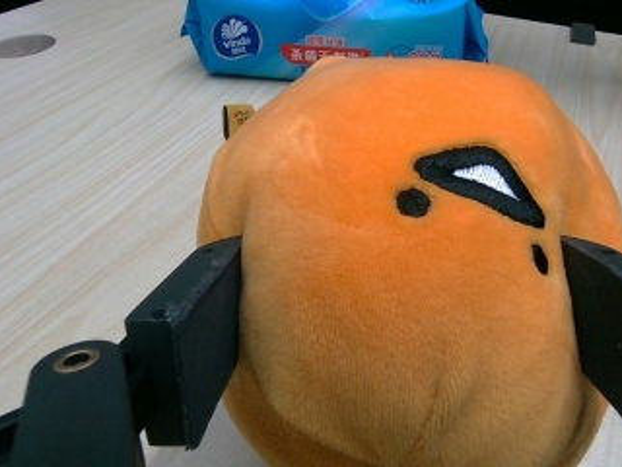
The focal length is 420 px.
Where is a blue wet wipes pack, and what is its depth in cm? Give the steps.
Position in the image: (259, 37)
Edges: (191, 39), (484, 39)
Apparent size = 484 − 191 = 293 px
Physical size ≈ 20.2 cm
Distance from the camera = focal length × physical size / apparent size = 420 × 20.2 / 293 = 29.0 cm
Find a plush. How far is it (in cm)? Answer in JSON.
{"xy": [405, 181], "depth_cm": 7.8}
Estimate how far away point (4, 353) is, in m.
0.157
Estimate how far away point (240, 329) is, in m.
0.083
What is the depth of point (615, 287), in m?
0.073
